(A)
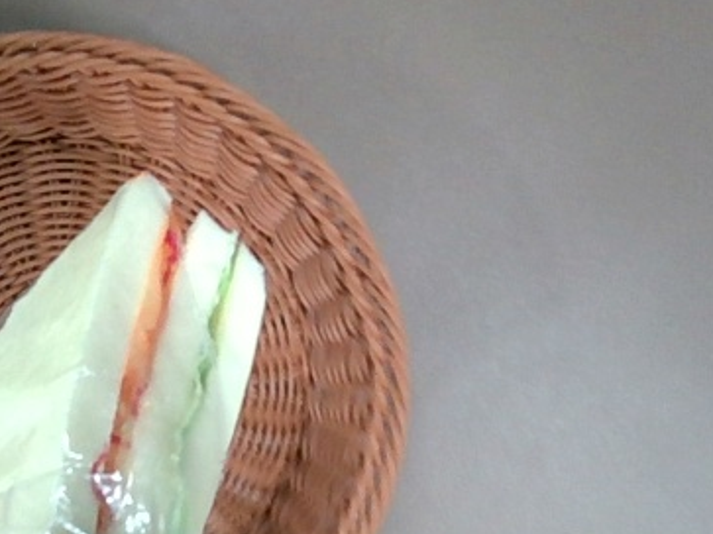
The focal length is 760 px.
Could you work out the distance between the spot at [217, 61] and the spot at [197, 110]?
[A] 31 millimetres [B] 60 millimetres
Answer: B
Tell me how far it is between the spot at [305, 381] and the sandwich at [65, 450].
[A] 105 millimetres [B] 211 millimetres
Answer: B
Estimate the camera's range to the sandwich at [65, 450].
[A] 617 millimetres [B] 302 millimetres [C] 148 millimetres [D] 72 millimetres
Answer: C
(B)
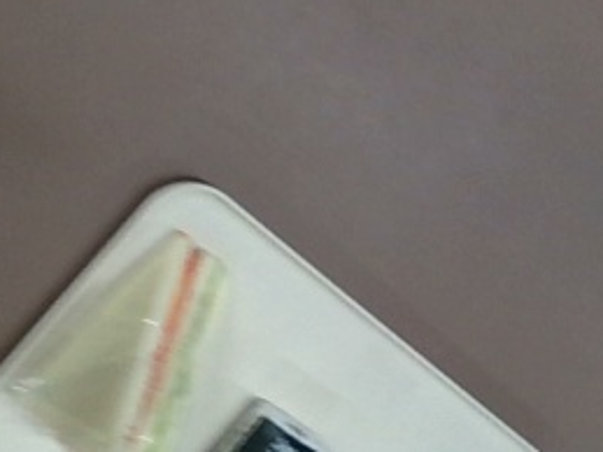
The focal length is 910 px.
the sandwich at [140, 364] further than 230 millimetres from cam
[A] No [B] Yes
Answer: B
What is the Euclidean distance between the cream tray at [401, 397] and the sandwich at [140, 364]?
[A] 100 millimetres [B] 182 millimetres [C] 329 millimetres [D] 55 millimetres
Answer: B
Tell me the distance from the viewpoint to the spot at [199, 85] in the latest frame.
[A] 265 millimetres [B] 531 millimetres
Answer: B
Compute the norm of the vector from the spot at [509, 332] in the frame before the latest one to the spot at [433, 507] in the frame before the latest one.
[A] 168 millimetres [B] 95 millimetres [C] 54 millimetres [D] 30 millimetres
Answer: B
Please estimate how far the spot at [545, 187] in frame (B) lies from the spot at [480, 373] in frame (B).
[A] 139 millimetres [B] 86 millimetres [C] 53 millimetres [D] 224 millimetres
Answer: A
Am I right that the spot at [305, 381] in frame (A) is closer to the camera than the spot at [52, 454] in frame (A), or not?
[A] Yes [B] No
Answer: B
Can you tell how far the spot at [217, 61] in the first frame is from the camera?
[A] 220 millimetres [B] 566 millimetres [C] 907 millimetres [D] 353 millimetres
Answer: D
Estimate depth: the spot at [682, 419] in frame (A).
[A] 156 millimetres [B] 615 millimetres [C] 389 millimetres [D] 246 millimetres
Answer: C
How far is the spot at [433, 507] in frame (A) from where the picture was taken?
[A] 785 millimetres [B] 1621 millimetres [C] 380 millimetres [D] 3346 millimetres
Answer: C
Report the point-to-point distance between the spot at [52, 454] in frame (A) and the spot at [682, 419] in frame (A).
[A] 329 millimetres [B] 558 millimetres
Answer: A
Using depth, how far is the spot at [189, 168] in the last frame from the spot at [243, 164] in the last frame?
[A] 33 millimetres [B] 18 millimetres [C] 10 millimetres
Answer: A
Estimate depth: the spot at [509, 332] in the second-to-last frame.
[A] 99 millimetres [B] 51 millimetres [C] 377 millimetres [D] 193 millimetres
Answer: C
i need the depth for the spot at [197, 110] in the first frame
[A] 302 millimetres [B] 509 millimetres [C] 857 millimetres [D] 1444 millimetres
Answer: A
